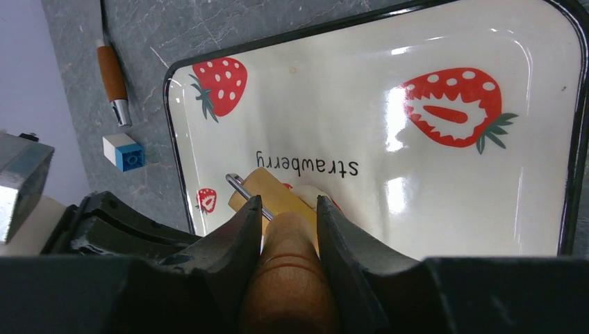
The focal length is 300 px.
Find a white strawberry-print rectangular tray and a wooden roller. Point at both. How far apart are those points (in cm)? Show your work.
White strawberry-print rectangular tray: at (405, 107), depth ≈ 19.5 cm
Wooden roller: at (289, 305), depth ≈ 7.4 cm
Difference across the image ≈ 10.5 cm
Depth difference = 19.5 - 7.4 = 12.1 cm
Total distance = √(difference across the image² + depth difference²) = √(10.5² + 12.1²) = 16.0 cm
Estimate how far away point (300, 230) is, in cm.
12.5
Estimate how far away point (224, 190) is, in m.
0.340
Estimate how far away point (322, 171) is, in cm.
25.0
